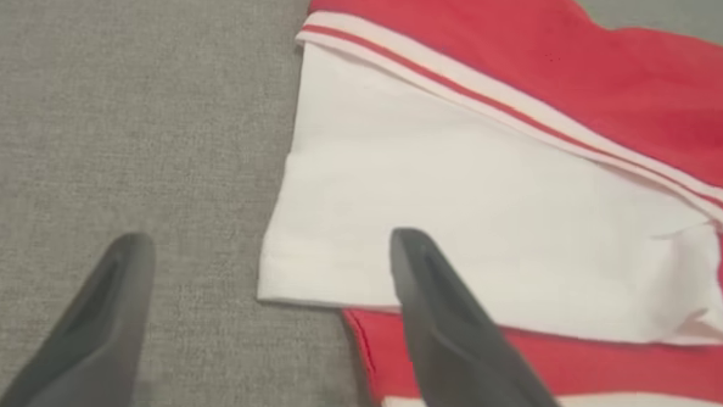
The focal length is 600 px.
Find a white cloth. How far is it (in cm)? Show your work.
Location: (581, 247)
Edge pixels: (285, 171), (711, 222)
Size in pixels = √((711 - 285)² + (222 - 171)²) = 429 px
Real size ≈ 12.9 cm
Depth = focal length · real size / size in pixels = 600 · 12.9 / 429 = 18.0 cm
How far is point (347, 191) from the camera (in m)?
0.173
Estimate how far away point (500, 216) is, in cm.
17.2
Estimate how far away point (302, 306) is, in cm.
15.9
